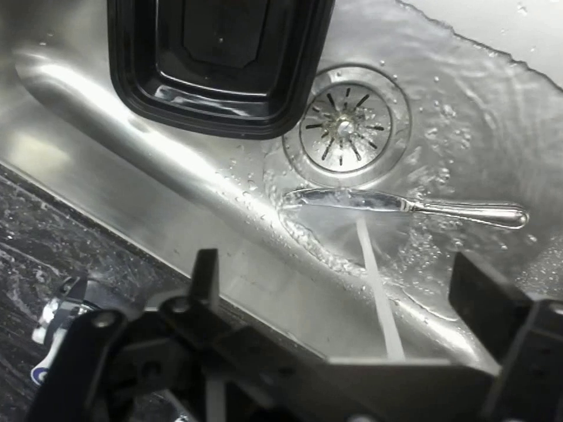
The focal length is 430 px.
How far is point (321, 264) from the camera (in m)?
0.438
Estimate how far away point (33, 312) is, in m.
0.319
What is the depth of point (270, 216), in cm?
41.8
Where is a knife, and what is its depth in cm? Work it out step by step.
Pixel: (470, 212)
Edges: (284, 195), (528, 217)
Size in pixels = sqrt((528 - 284)^2 + (217 - 195)^2) = 245 px
True size ≈ 23.0 cm
Depth = focal length * true size / size in pixels = 430 * 23.0 / 245 = 40.4 cm
